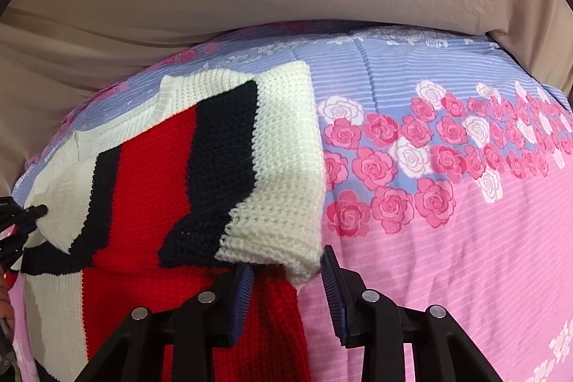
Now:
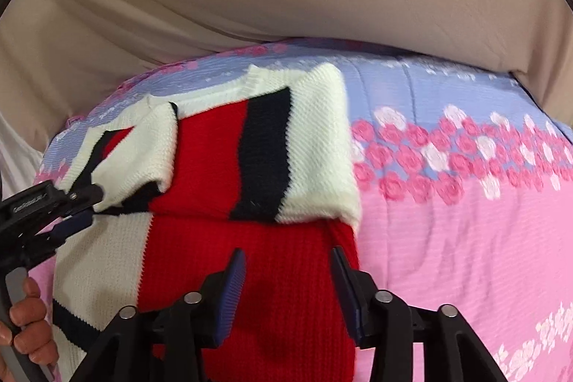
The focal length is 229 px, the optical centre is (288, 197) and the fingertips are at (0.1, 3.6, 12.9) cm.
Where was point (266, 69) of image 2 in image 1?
[181, 78]
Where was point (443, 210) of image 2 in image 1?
[428, 238]
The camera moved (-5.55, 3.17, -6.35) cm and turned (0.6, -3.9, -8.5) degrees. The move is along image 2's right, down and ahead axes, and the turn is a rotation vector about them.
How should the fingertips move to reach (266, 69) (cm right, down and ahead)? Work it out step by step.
Same point in image 1: (181, 78)
Lens distortion: too large to triangulate
Depth by eye ≈ 28.2 cm
Right of the camera ≈ -3.1 cm
Down from the camera ≈ -17.8 cm
Offset = (right, down, depth) - fingertips = (-3.1, -17.8, 28.2) - (0.1, 3.6, 12.9) = (-3.2, -21.4, 15.3) cm
Would the fingertips close on that exact spot? no
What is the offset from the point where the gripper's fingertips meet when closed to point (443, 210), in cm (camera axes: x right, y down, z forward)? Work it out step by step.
Same point in image 1: (428, 238)
Lens distortion: too large to triangulate
Depth by eye ≈ 19.4 cm
Right of the camera ≈ 15.8 cm
Down from the camera ≈ 1.3 cm
Offset = (right, down, depth) - fingertips = (15.8, 1.3, 19.4) - (0.1, 3.6, 12.9) = (15.7, -2.3, 6.5) cm
Would the fingertips close on that exact spot? no
